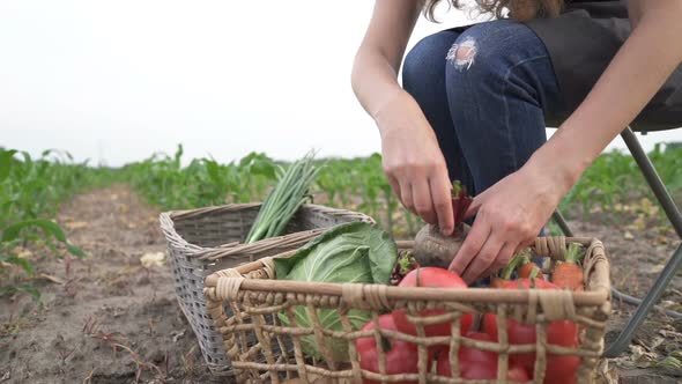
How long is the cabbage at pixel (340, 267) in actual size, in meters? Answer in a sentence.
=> End to end, the cabbage at pixel (340, 267) spans about 0.196 m.
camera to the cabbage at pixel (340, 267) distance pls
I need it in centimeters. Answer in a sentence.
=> The distance from the camera to the cabbage at pixel (340, 267) is 123.5 cm.
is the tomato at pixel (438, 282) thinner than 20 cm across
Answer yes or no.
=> yes
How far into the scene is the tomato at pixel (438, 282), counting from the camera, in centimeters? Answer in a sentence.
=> The range from the camera to the tomato at pixel (438, 282) is 108.0 cm.
